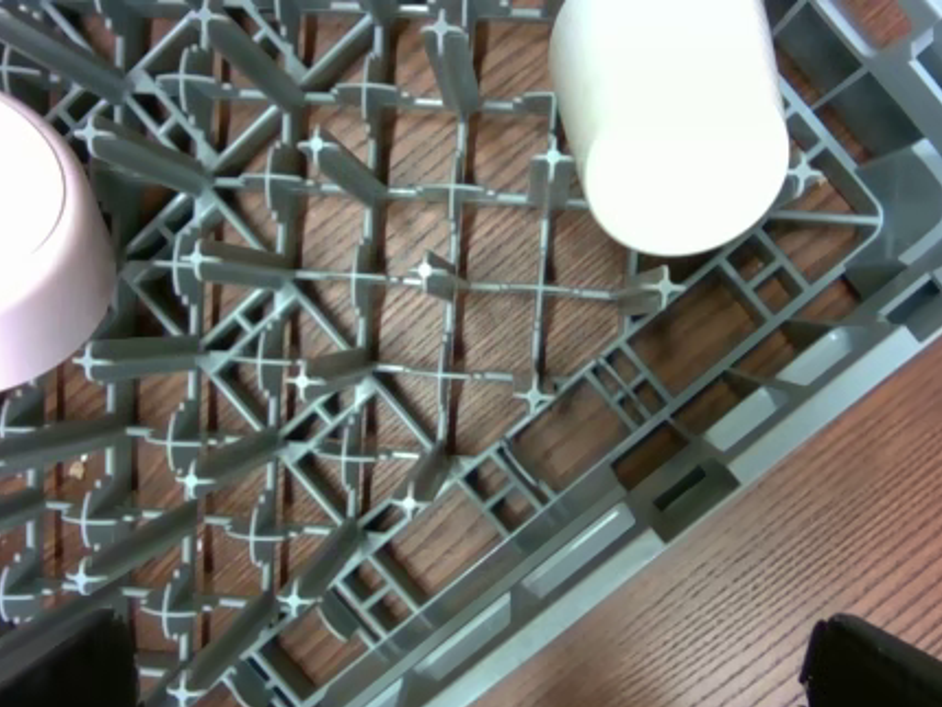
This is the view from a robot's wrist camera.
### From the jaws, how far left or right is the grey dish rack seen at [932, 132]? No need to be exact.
151 millimeters to the right

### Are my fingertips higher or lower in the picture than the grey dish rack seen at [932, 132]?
lower

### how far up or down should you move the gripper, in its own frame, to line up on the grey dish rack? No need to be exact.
52 millimeters up

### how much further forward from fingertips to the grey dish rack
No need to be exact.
around 177 millimeters

